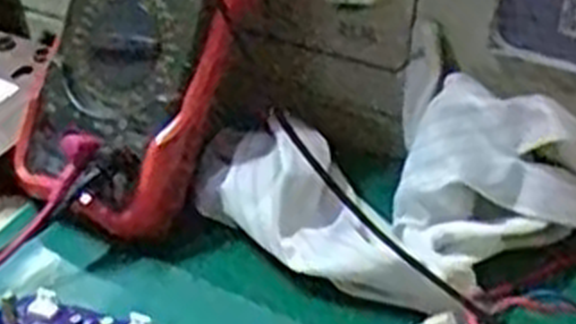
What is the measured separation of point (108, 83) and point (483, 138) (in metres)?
0.182

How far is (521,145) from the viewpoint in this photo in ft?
1.617

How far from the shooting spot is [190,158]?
20.61 inches

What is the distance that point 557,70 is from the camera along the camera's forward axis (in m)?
0.510

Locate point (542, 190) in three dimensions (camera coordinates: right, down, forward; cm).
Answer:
(11.5, 1.3, 50.0)

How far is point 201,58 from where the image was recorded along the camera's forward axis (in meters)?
0.505

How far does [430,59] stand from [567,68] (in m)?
0.066

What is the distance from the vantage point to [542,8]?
502mm

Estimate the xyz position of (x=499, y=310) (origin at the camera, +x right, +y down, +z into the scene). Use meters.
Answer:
(0.089, 0.063, 0.462)

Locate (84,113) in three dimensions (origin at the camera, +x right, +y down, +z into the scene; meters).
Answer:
(-0.100, -0.024, 0.523)

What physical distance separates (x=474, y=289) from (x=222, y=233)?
0.437ft

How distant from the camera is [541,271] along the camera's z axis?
1.595 feet

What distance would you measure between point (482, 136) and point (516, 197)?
3.2 cm

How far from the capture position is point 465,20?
1.724ft

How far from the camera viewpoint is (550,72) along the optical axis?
0.511 meters

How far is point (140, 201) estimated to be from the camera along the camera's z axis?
514mm
